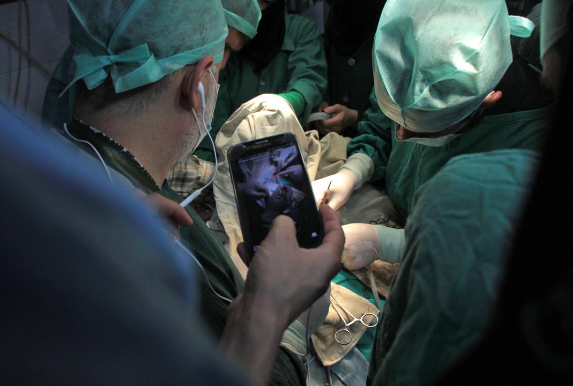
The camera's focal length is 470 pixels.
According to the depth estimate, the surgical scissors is seventy-seven centimetres from the camera.
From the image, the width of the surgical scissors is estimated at eight centimetres.
